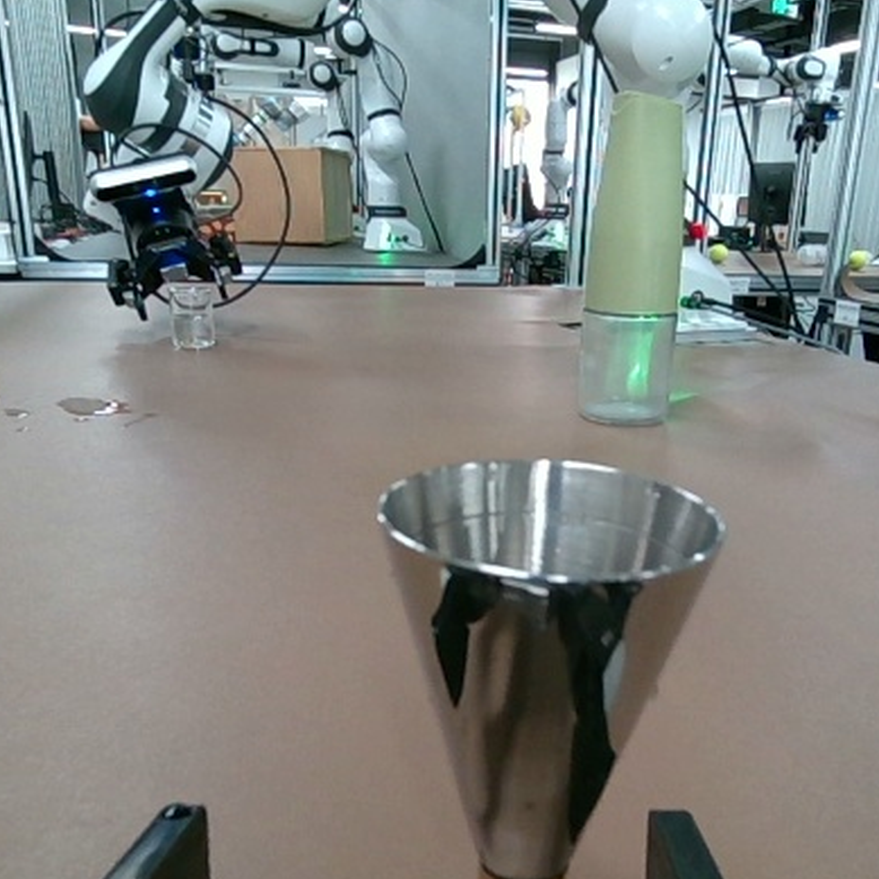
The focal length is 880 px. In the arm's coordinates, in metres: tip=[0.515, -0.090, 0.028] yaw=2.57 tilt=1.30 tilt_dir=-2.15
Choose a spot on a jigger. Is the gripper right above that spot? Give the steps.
Jigger: pixel (543, 699)
Where the gripper would land: (429, 835)
Gap right in the image: about 0.017 m
Gap up in the image: about -0.040 m, ignoring height (the point only appears above the landing spot because of the viewpoint)
Image right, in the arm's axes = (cos(yaw), sin(yaw)) = (cos(2.57), sin(2.57)) = (-0.841, 0.541)
Image up, in the arm's axes = (-sin(yaw), cos(yaw)) = (-0.541, -0.841)
Move = gap right * image right + gap up * image up = 0.017 * (-0.841, 0.541) + (-0.040) * (-0.541, -0.841) = (0.007, 0.043) m
Target = tip + move = (0.515, -0.090) + (0.007, 0.043) = (0.522, -0.047) m
Distance to move = sqrt(0.007^2 + 0.043^2) = 0.044 m
Lined up (within 0.02 m)? 0.044 >= 0.02, so no
